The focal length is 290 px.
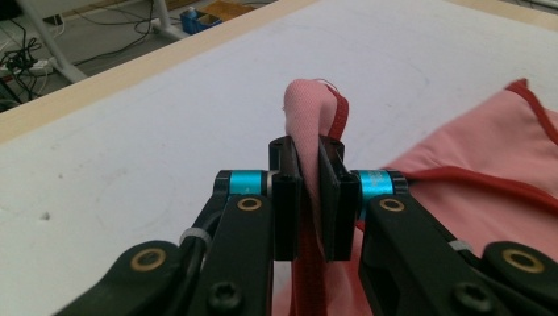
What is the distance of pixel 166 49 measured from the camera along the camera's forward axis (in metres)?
0.320

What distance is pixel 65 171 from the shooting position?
0.202 metres

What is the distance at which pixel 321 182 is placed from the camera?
9.3 cm

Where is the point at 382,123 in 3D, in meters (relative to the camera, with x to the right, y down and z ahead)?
(0.086, -0.029, 0.238)

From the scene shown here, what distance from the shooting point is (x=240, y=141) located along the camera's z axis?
0.222 meters

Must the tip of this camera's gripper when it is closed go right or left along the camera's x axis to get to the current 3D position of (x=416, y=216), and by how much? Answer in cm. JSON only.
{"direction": "right", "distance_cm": 2.3}

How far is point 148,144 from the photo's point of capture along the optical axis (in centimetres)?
22.0

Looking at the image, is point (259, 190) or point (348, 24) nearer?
point (259, 190)

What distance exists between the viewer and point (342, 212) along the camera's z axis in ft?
0.261

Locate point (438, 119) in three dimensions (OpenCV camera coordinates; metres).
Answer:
(0.136, -0.033, 0.243)

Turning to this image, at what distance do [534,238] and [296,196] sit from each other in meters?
0.175

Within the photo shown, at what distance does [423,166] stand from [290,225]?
0.144 m

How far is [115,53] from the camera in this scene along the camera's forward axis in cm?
157.0

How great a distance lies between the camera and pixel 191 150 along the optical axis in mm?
215

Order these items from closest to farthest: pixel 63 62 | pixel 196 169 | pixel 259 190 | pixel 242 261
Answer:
pixel 242 261 → pixel 259 190 → pixel 196 169 → pixel 63 62

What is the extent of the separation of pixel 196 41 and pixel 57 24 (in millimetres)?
2043

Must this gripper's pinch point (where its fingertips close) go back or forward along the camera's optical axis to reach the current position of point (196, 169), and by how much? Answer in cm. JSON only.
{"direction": "forward", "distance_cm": 9.1}

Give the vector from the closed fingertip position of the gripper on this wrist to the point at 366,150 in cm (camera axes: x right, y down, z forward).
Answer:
(5.7, -1.3, 10.3)

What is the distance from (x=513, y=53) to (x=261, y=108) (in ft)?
0.977

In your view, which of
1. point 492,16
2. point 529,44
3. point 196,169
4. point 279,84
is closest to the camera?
point 196,169

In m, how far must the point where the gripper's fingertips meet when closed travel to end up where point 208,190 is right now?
0.098

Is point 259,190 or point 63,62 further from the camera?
point 63,62

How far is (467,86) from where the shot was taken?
27.7cm

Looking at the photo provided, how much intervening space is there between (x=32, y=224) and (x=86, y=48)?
1.834m

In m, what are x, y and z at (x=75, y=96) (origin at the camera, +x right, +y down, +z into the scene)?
(-0.187, -0.056, 0.260)

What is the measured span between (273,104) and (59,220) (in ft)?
0.572

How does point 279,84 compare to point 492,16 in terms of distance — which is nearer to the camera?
point 279,84
